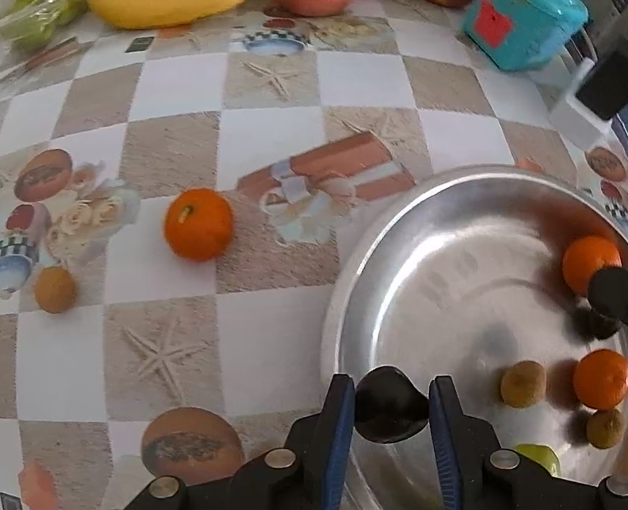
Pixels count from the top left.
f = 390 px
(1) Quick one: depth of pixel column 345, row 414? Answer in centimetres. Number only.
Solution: 9.4
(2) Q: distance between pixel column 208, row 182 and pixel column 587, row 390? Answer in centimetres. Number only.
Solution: 24.9
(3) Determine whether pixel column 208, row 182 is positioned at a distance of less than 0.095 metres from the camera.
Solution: no
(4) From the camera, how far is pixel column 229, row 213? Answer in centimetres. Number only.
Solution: 18.9
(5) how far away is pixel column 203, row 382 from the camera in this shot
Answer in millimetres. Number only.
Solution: 178
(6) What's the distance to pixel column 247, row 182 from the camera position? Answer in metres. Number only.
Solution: 0.221
